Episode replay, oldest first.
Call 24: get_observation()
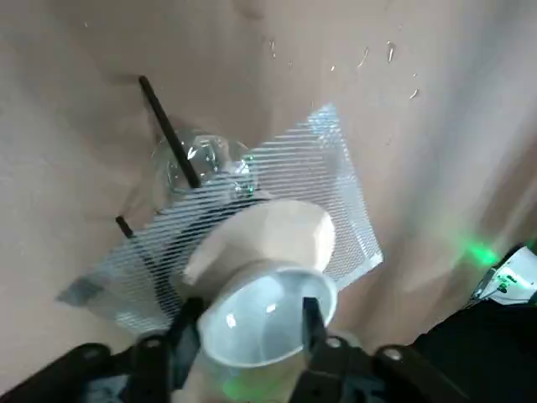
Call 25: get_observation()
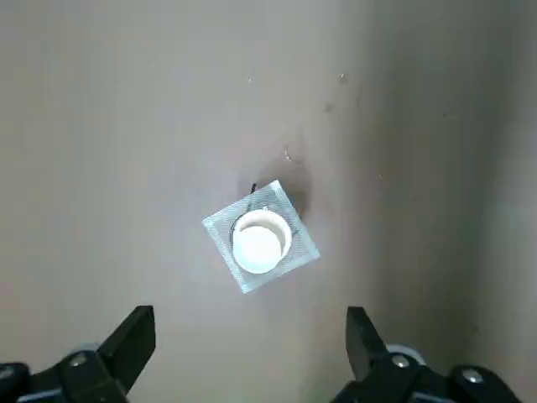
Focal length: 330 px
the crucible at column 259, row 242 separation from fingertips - 29.1 cm.
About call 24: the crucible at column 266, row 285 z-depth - 14.7 cm.
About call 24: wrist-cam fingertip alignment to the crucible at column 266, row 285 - Right by 0.7 cm; up by 1.6 cm.
